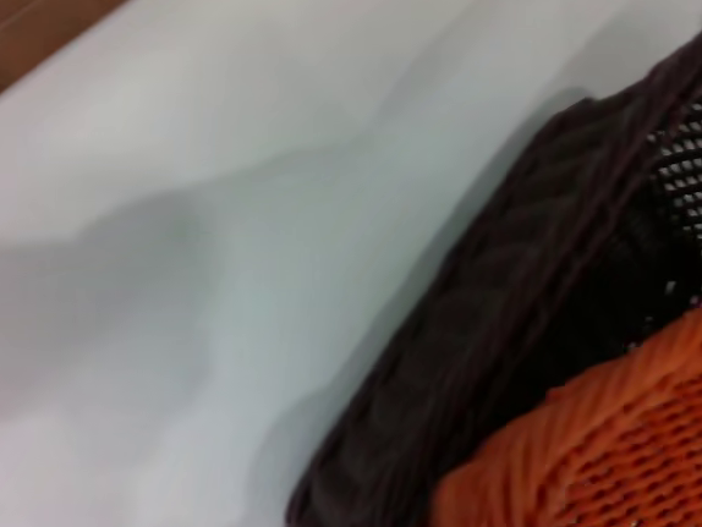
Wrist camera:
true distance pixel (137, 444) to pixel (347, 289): 0.10m
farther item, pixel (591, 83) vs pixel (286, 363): pixel (591, 83)
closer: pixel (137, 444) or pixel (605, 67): pixel (137, 444)
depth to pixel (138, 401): 0.26m
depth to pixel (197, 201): 0.26m
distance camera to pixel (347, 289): 0.30m
